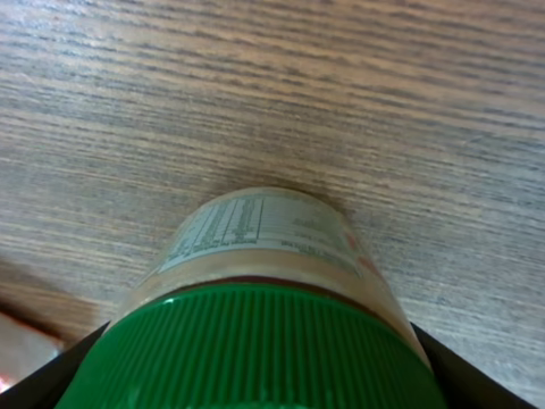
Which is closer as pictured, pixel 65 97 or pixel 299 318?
pixel 299 318

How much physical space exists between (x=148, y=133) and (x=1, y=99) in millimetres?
47

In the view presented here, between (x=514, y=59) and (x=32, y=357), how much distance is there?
0.587 ft

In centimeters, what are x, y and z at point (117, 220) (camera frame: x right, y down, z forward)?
(-5.3, 0.6, 12.3)

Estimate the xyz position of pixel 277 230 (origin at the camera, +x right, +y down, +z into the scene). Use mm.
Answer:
(1, 6, 82)

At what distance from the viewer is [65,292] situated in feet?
0.436

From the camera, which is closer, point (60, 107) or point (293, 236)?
point (293, 236)

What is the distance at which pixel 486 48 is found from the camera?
102mm

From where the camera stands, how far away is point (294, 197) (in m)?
0.108

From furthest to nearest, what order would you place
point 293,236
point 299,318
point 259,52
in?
1. point 259,52
2. point 293,236
3. point 299,318

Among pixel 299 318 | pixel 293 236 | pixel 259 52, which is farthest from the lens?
pixel 259 52

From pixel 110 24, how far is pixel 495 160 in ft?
0.394

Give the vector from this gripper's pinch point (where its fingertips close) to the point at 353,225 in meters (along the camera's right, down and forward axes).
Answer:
(0.030, -0.028, 0.025)

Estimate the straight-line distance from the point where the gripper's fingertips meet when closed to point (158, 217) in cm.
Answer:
5.3

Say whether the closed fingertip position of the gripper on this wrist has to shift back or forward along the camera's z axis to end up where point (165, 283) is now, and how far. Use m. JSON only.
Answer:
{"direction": "back", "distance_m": 0.025}

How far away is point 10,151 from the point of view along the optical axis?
11.6 centimetres

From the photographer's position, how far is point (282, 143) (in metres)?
0.113

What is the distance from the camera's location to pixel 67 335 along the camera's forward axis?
13.9cm

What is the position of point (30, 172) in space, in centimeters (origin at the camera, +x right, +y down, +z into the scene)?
(-8.0, -1.1, 11.8)

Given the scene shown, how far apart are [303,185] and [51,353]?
109 millimetres

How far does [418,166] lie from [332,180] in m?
0.026

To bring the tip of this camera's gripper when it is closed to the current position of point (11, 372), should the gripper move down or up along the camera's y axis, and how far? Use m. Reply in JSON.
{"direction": "down", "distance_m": 0.020}

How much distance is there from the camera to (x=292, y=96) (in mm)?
108

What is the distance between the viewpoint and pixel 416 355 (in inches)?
2.66

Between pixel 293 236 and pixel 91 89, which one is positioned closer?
pixel 293 236

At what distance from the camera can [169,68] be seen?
107 mm

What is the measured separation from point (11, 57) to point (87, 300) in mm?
85
